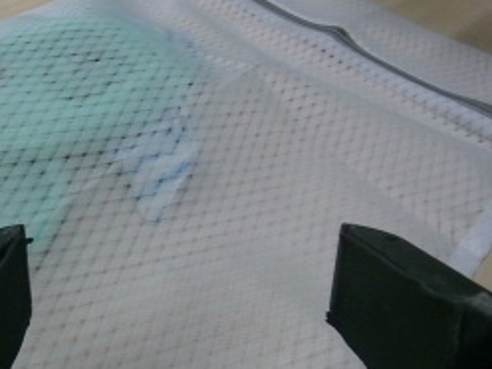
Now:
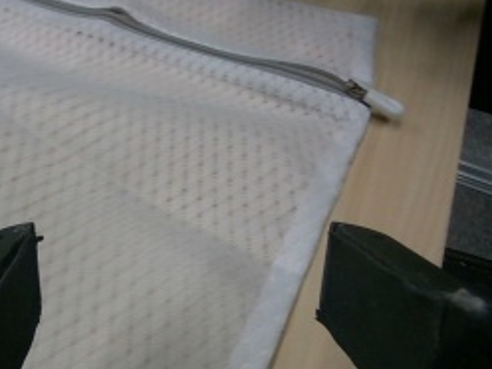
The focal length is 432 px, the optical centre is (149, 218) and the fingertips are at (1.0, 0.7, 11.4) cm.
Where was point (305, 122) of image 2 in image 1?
out of view
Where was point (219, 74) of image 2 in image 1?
[419, 99]
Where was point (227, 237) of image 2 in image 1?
[421, 216]
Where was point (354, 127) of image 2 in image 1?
out of view
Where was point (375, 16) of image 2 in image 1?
out of view
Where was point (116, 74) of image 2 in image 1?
[332, 79]
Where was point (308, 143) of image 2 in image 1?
out of view
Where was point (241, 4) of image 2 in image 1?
[441, 48]
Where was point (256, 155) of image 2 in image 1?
[454, 165]
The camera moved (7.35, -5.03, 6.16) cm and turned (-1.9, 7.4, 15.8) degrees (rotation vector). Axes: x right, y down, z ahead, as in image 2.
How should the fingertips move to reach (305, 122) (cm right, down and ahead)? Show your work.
Match in image 1: out of view, so can't triangulate
Depth by eye ~ 21.5 cm
Right of the camera = (x - centre x) * depth / focal length = (305 - 149) * 21.5 / 432 = 7.8 cm
Down from the camera = (y - centre y) * depth / focal length = (122 - 218) * 21.5 / 432 = -4.8 cm
Offset = (right, down, depth) - fingertips = (7.8, -4.8, 21.5) - (1.0, 0.7, 11.4) = (6.8, -5.5, 10.1) cm
Would closing now pinch that exact spot? no
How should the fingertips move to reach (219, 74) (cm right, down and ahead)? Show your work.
Match in image 1: (419, 99)
Lens distortion: small
Corrected for the turn = (419, 99) rotated by (1.9, -7.4, -15.8) degrees = (309, 33)
Disparity in x = 309 - 219 = 90 px
Pixels from centre = 309 - 149 = 160 px
Depth = (focal length * move right - pixels from centre * move ahead) / disparity = (432 * 7.35 - 160 * 6.16) / 90 = (3175.2 - 985.6) / 90 = 2189.6 / 90 = 24.3 cm
Right of the camera = (x - centre x) * depth / focal length = (219 - 149) * 24.3 / 432 = 3.9 cm
Down from the camera = (y - centre y) * depth / focal length = (74 - 218) * 24.3 / 432 = -8.1 cm
Offset = (right, down, depth) - fingertips = (3.9, -8.1, 24.3) - (1.0, 0.7, 11.4) = (2.9, -8.8, 12.9) cm
Would closing now pinch that exact spot? no
